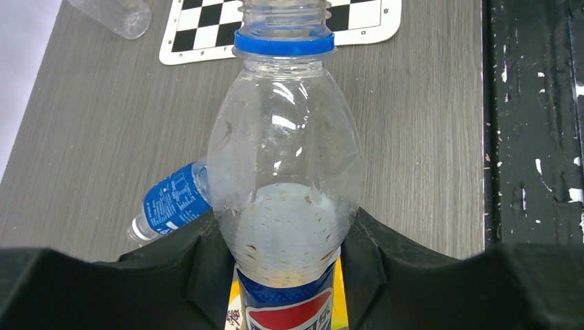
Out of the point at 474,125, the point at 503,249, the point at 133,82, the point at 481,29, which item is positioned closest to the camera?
the point at 503,249

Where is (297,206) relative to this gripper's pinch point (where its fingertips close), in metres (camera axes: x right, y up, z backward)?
(0.005, 0.006, 0.061)

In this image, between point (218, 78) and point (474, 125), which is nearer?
point (474, 125)

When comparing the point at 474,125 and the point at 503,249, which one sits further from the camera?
the point at 474,125

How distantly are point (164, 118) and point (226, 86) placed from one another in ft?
0.33

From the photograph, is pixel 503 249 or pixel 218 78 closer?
pixel 503 249

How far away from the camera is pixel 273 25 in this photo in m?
0.08

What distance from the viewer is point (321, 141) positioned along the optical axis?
8.7 cm

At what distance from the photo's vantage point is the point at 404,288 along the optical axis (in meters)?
0.06

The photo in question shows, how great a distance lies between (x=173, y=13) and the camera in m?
0.46

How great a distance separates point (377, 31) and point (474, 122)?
148 mm

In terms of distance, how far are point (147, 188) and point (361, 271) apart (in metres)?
0.37

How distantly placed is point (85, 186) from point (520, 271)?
1.686 ft

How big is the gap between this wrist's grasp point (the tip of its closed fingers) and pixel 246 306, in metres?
0.05

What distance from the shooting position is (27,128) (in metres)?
0.51

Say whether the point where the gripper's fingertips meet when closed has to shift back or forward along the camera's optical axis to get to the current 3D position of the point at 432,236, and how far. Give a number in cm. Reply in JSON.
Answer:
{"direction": "forward", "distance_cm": 12.4}

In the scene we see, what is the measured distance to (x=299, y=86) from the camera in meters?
0.08

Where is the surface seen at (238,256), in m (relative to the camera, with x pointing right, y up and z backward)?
(-0.018, -0.031, -0.102)

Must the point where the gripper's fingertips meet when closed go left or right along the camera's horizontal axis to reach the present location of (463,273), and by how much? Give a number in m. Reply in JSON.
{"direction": "right", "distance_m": 0.029}

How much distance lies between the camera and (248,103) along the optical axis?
0.09m

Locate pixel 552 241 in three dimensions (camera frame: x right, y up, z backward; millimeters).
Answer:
(215, -63, -243)

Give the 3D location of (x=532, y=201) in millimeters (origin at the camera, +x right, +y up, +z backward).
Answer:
(208, -31, -255)

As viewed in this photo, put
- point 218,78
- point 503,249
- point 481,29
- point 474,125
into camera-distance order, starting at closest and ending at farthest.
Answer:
point 503,249, point 474,125, point 481,29, point 218,78

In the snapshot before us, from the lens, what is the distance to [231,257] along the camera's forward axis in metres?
0.13

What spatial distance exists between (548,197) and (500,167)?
4.3 cm

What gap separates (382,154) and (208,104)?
233mm

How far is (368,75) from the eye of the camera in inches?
13.08
